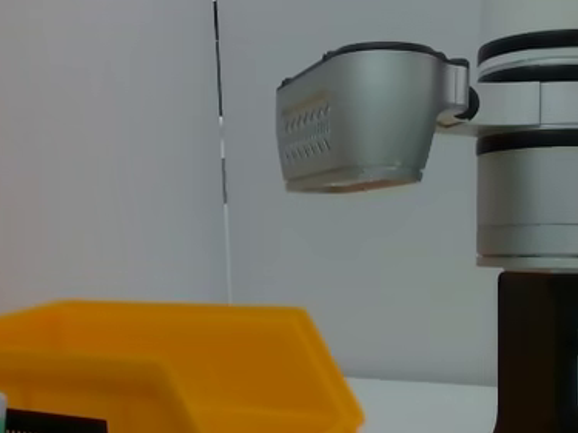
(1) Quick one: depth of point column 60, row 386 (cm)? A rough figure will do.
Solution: approximately 44 cm
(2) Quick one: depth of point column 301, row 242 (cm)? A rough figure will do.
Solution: approximately 88 cm
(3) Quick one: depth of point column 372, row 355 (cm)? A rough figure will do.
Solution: approximately 86 cm
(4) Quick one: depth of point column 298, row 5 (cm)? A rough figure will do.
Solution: approximately 86 cm
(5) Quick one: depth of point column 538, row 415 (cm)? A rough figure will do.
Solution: approximately 32 cm
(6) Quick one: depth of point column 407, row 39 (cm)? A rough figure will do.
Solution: approximately 83 cm
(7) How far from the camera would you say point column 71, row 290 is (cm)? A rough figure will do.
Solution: approximately 70 cm
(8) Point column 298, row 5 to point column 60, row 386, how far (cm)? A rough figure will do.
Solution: approximately 51 cm
